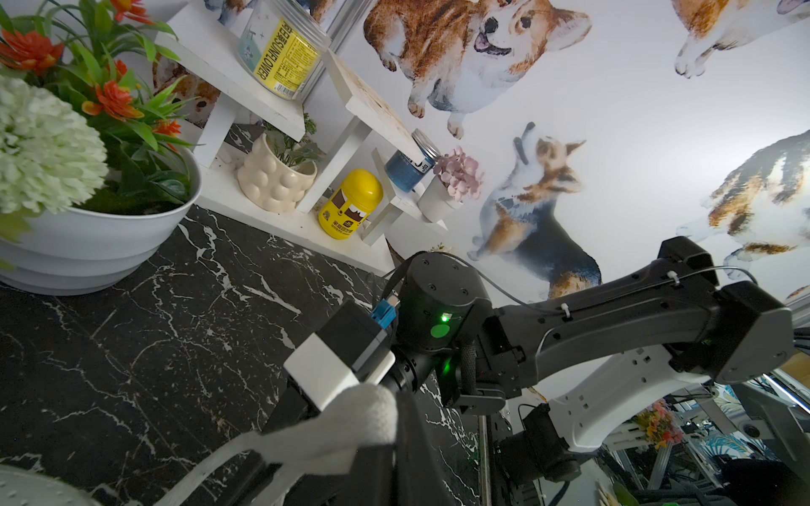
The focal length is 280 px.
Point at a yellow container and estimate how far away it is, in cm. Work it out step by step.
Position in the image: (355, 199)
Edge pixels: (328, 234), (374, 176)
Apparent size = √((374 − 328)² + (234 − 176)²) = 74 px
True size ≈ 12.9 cm
Depth = focal length × true size / apparent size = 280 × 12.9 / 74 = 48.8 cm
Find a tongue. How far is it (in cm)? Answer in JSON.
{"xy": [482, 43], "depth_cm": 58.3}
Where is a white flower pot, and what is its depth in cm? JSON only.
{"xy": [274, 185], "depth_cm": 41.7}
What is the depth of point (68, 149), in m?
0.143
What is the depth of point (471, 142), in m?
0.644
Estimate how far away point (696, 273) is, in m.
0.272
